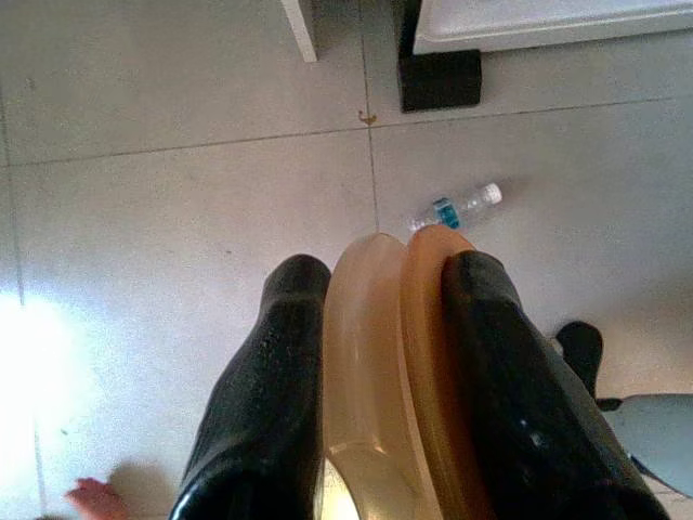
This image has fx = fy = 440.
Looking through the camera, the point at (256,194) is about 66.3 centimeters away.
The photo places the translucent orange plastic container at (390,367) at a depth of 7.5 centimeters.
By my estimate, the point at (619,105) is 61.3 centimeters from the camera.
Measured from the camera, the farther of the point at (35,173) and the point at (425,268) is the point at (35,173).
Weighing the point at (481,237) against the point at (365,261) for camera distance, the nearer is the point at (365,261).
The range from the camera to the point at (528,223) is 62.7 centimeters.
